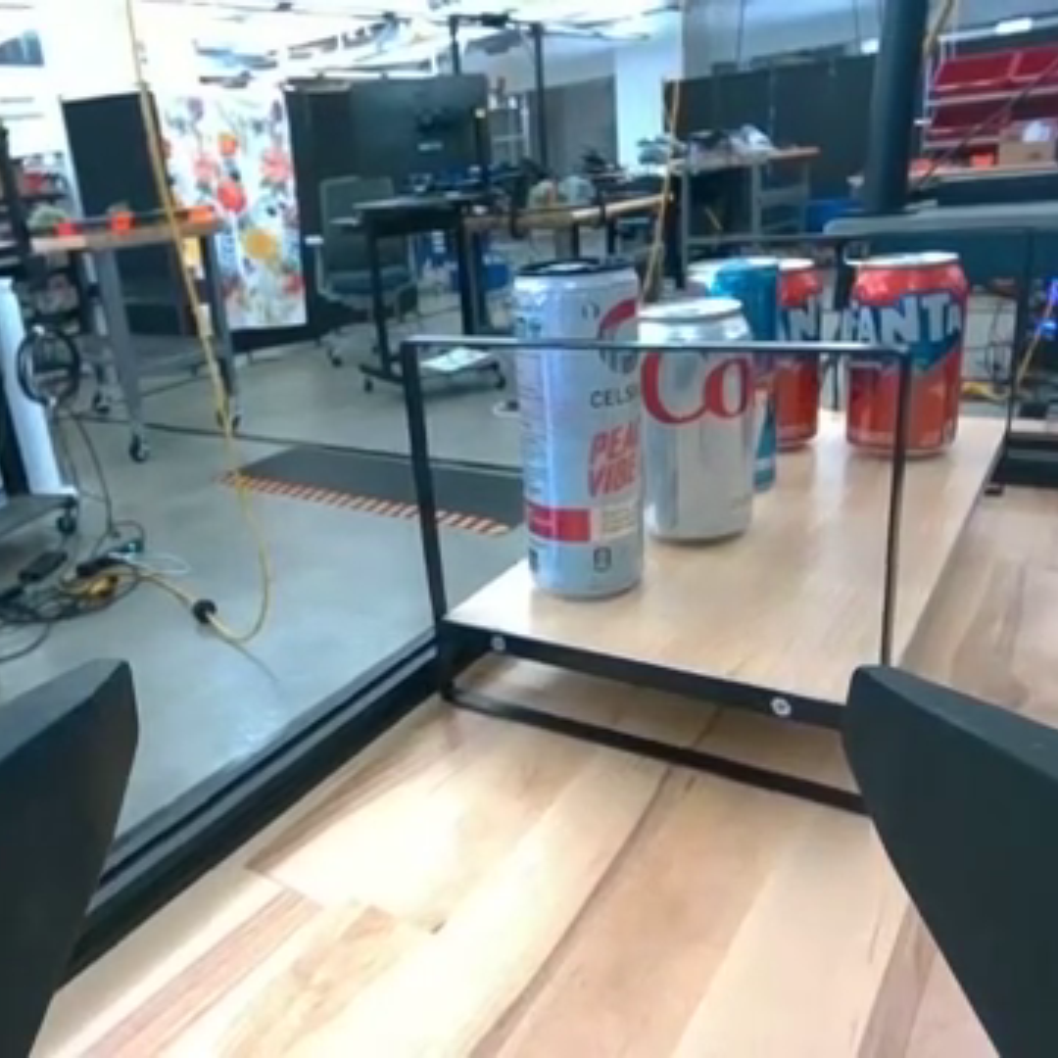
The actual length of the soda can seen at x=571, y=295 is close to 15.5 cm.
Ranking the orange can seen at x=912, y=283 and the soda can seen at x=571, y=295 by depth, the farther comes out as the orange can.
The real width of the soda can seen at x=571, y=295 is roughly 5.2 cm.
